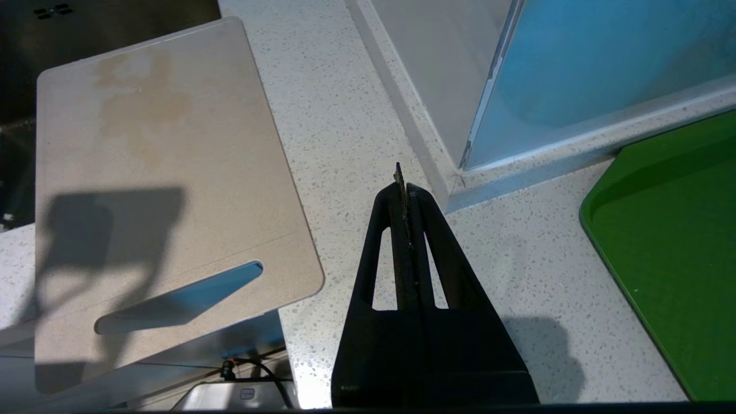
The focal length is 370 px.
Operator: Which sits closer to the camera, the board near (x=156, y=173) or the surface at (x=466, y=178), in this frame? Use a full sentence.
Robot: Of the board near (x=156, y=173) and the surface at (x=466, y=178), the one in front from the camera's view is the surface at (x=466, y=178).
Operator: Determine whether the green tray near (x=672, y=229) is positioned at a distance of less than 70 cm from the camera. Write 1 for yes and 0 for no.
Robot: 1
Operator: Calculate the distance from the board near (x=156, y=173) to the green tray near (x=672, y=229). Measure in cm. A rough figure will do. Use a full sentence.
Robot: The distance separating the board near (x=156, y=173) and the green tray near (x=672, y=229) is roughly 51 cm.
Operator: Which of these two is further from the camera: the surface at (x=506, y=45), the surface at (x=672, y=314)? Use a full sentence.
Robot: Of the pair the surface at (x=506, y=45) and the surface at (x=672, y=314), the one farther out is the surface at (x=672, y=314).
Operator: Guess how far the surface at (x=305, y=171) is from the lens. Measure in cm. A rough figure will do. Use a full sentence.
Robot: The scene depth at the surface at (x=305, y=171) is 38 cm.
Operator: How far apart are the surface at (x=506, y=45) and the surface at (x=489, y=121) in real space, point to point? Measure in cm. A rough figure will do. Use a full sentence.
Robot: In the real scene, the surface at (x=506, y=45) and the surface at (x=489, y=121) are separated by 7 cm, point to point.
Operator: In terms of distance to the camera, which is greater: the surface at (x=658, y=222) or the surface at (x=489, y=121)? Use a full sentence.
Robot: Between the surface at (x=658, y=222) and the surface at (x=489, y=121), the more distant from the lens is the surface at (x=658, y=222).
